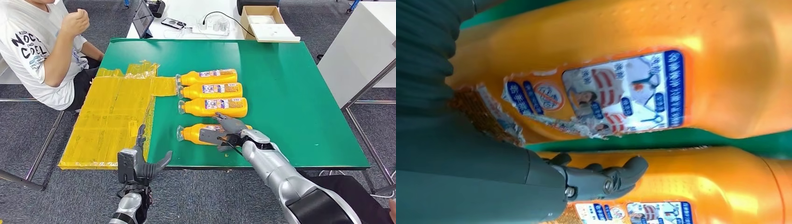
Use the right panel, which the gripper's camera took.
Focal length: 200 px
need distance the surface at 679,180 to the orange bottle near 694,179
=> The estimated distance from the orange bottle near 694,179 to the surface at 679,180 is 1.5 centimetres.
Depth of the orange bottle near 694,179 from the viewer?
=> From the look of it, the orange bottle near 694,179 is 20.4 centimetres from the camera.
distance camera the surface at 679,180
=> In camera coordinates, the surface at 679,180 has a depth of 20.9 centimetres.
